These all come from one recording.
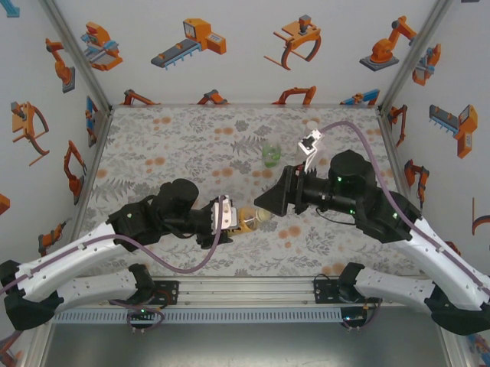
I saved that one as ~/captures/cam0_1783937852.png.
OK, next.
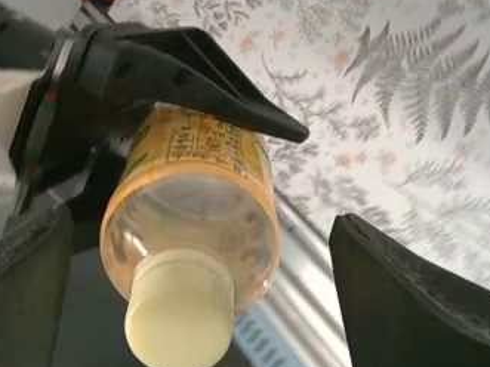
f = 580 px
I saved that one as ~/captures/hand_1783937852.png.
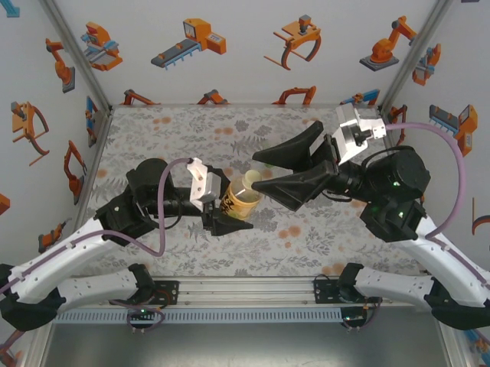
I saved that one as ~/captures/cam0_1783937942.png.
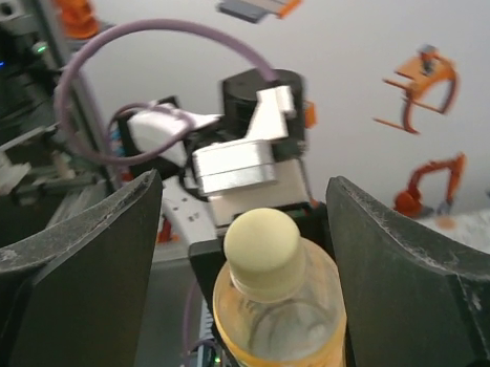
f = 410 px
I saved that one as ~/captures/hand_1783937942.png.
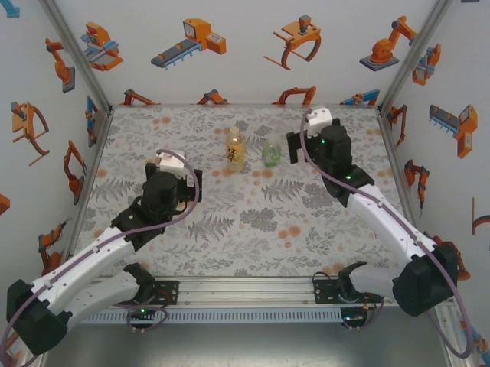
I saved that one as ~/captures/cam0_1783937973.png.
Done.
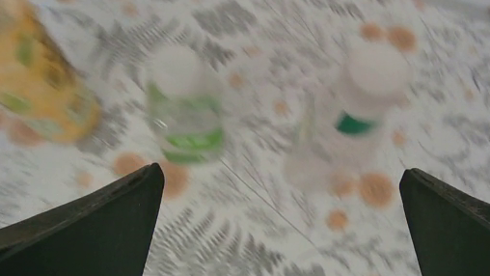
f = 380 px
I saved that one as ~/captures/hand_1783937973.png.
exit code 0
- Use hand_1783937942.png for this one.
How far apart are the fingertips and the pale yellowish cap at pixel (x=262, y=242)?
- 2 cm.
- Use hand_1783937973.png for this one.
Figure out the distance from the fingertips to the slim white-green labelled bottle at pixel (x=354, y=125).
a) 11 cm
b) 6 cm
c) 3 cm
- a
